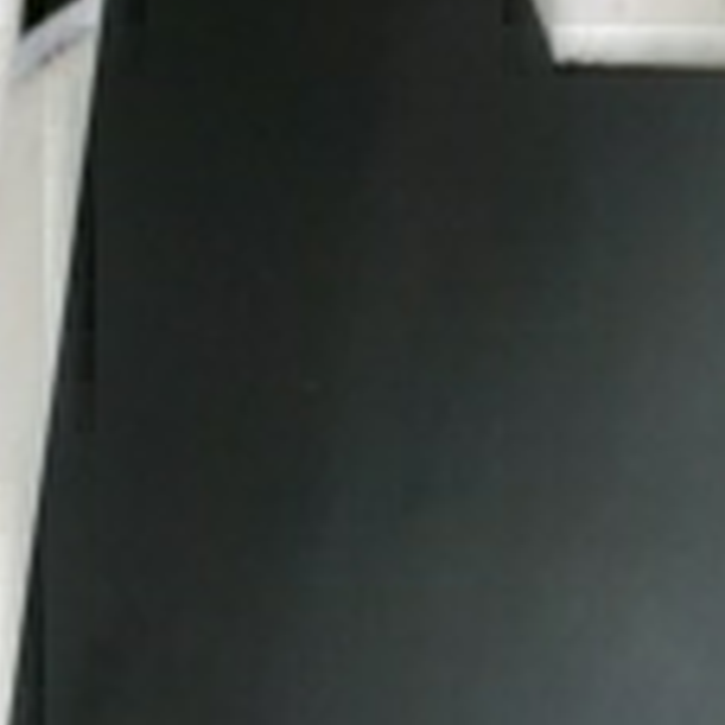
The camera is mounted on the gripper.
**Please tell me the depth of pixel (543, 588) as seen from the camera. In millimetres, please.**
138

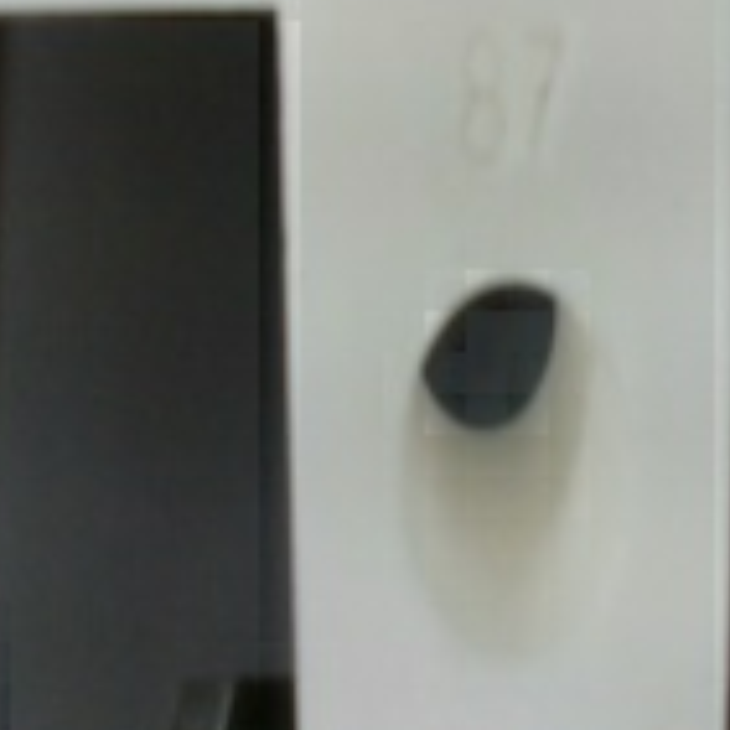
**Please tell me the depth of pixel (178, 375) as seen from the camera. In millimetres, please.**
145

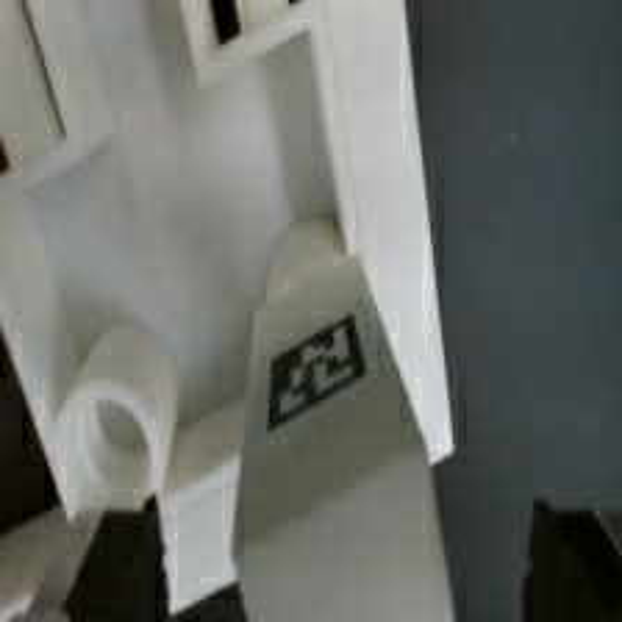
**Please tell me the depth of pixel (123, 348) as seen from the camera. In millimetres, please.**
152

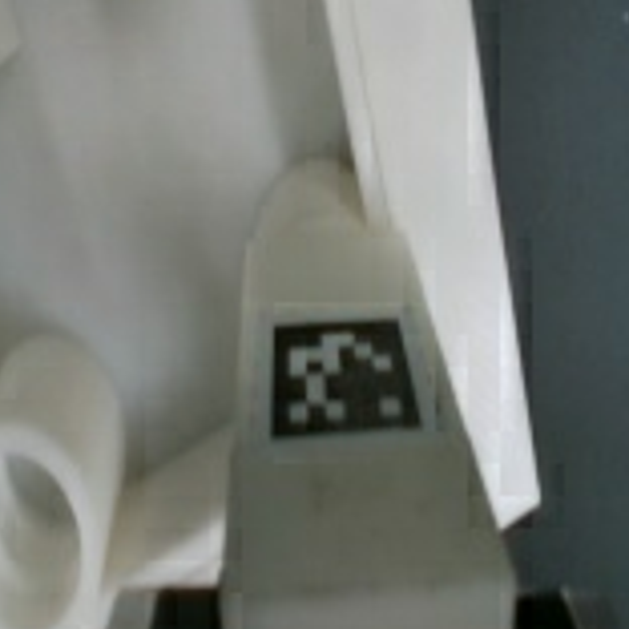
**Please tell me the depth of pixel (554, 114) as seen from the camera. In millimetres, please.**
153

